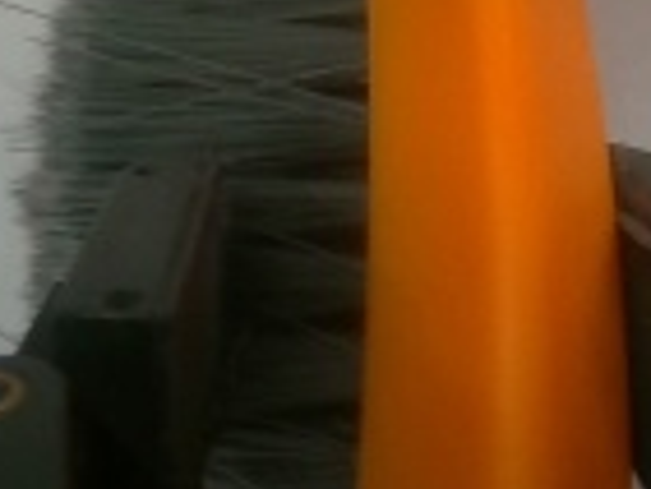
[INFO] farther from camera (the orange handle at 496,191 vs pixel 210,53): Pixel 210,53
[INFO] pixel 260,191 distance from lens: 120 mm
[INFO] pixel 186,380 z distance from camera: 79 mm
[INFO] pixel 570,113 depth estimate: 90 mm
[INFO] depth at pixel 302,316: 113 mm
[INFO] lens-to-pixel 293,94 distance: 125 mm
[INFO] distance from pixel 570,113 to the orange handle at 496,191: 12 mm
